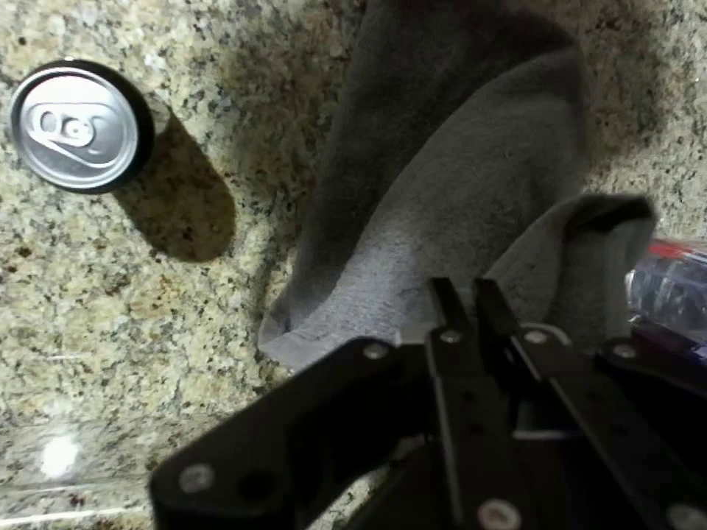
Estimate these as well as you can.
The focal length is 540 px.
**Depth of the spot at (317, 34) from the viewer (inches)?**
15.0 in.

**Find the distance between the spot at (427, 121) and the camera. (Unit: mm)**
389 mm.

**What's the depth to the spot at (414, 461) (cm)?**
9.1 cm.

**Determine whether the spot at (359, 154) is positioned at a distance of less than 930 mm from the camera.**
Yes.

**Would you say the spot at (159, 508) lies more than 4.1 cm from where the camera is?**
Yes.

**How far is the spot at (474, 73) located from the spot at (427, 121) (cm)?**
4.8 cm.

